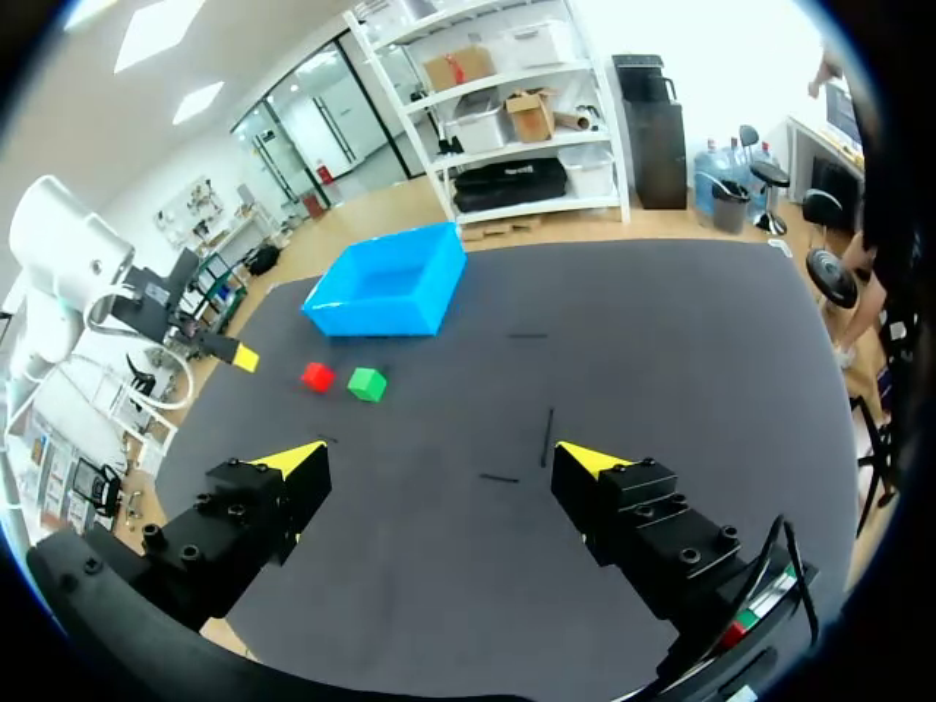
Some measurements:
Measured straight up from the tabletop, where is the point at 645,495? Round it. 18cm.
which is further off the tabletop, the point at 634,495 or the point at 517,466 The point at 634,495.
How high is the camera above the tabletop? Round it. 27cm.
